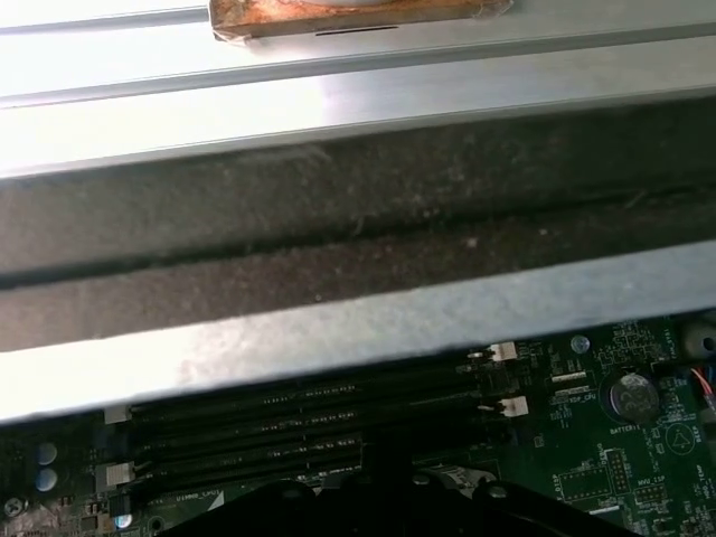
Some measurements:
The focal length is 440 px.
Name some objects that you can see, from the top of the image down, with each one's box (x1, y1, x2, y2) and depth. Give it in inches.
silver metal rail: [0, 0, 716, 107], 9.1 in
silver metal rail: [0, 37, 716, 178], 8.7 in
silver metal rail: [0, 243, 716, 421], 1.3 in
green circuit board: [3, 319, 716, 537], 7.0 in

